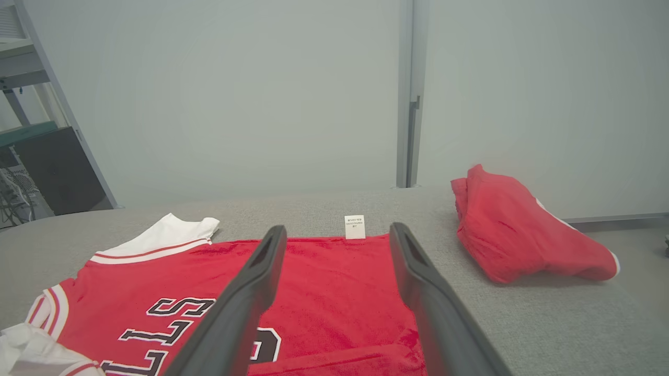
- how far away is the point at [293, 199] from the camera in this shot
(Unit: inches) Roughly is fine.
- 19 inches.
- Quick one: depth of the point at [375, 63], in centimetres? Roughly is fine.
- 66 centimetres.
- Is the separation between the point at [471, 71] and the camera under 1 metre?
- Yes.
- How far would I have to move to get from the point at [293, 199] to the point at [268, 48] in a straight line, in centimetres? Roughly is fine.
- 43 centimetres.
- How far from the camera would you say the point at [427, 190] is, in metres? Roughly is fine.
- 0.49 metres.
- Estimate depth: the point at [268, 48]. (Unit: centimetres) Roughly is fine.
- 65 centimetres.
